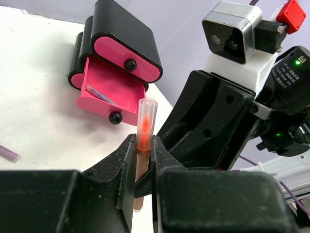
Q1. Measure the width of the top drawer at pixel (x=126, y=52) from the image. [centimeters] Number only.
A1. 5.0

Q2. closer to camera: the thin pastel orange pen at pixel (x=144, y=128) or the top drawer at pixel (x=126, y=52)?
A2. thin pastel orange pen

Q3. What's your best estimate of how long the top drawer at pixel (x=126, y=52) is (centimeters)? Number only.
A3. 17.9

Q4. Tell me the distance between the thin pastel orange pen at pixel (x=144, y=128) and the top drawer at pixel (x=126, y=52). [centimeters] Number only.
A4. 34.0

